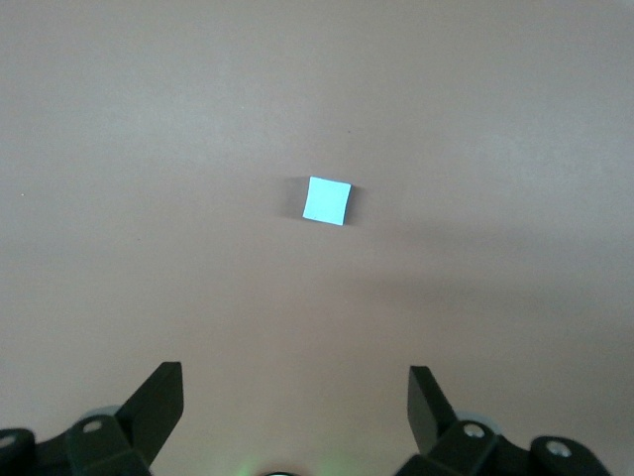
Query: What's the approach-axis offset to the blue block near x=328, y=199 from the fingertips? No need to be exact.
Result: 39cm
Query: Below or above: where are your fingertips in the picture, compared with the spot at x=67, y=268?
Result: Below
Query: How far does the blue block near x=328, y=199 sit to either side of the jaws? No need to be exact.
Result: 2cm to the right
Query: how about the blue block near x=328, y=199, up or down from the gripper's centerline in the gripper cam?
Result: Up
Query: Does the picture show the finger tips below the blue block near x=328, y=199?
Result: Yes
